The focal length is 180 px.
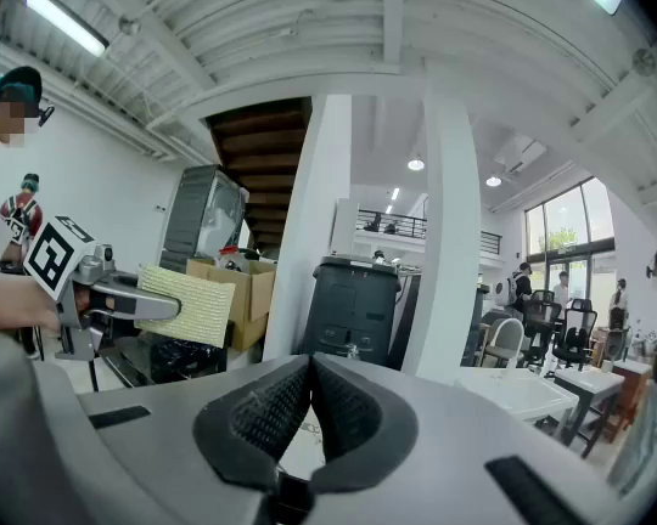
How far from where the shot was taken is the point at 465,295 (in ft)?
2.59

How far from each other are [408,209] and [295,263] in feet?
18.92

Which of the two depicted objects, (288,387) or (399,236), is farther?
(399,236)

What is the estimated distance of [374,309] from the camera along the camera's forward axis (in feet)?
3.80

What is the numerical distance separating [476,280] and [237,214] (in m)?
2.13

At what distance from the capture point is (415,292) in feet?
4.50

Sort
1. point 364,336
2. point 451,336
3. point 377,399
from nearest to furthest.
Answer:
point 377,399 → point 451,336 → point 364,336

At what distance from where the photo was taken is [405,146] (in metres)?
3.48

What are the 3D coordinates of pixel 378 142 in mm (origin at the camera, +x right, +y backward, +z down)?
(1141, -3556, -2590)

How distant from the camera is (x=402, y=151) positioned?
144.73 inches

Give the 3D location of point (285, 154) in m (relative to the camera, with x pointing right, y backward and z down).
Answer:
(-0.534, -2.121, -1.390)

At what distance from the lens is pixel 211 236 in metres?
1.51

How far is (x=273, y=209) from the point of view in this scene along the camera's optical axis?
2827mm

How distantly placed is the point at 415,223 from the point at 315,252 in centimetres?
568.0

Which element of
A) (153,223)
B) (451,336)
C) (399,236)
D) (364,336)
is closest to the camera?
(451,336)

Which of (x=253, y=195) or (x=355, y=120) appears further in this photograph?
(x=355, y=120)

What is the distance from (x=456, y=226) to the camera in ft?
2.71

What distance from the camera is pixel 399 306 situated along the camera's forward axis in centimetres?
157.6

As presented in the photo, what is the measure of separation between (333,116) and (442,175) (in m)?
1.40

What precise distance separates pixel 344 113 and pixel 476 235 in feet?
8.11

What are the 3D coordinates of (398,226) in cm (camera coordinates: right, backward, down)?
(249.9, -635.3, -126.5)

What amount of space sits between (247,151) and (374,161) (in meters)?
3.24

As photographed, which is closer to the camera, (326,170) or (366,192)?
(326,170)
